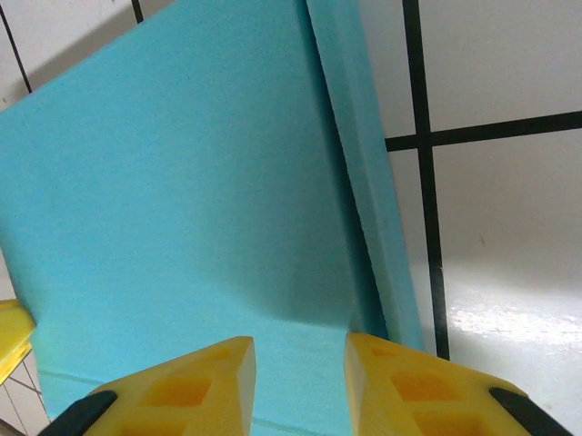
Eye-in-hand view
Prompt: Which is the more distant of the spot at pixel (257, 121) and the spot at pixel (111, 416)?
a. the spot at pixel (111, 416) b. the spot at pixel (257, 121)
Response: b

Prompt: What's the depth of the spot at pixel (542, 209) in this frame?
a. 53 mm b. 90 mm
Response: b

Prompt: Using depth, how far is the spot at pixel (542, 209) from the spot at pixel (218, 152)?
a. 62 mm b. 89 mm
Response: b

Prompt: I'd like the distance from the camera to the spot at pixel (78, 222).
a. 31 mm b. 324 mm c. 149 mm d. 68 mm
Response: c

